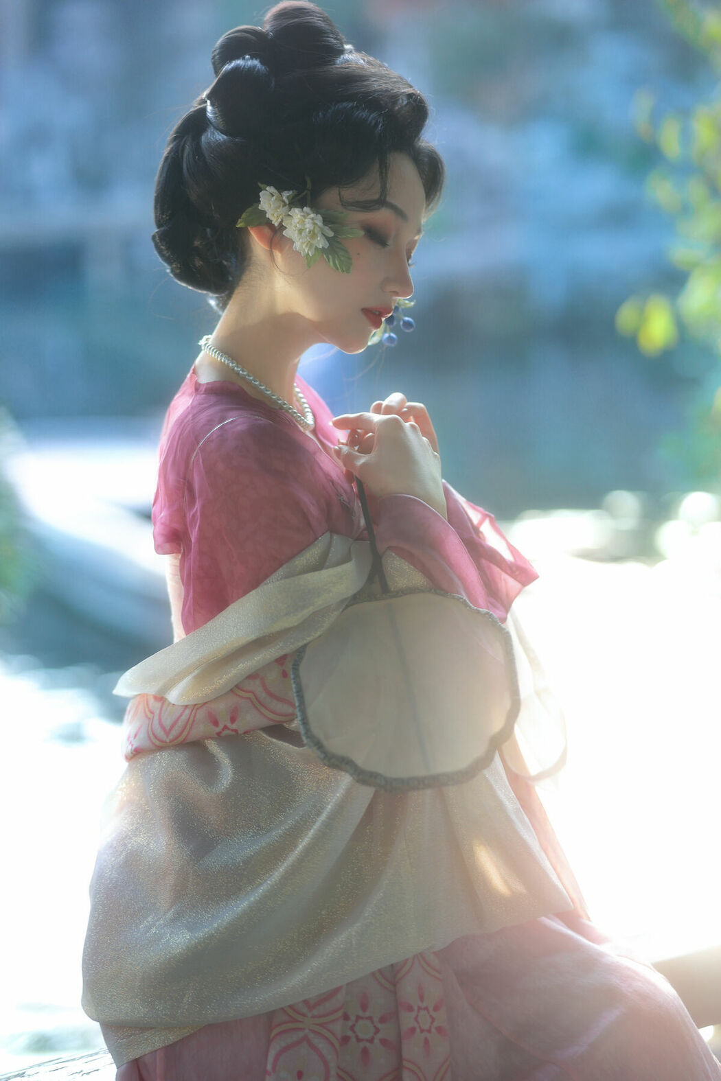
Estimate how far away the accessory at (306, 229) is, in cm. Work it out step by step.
Endpoints: (245, 211), (351, 271)
Physical span ≈ 10.8 cm
Span in the image = sqrt((351 - 245)^2 + (271 - 211)^2) = 122 px
Focal length ≈ 2550 px
Distance = focal length * physical span / span in the image = 2550 * 10.8 / 122 = 225.7 cm
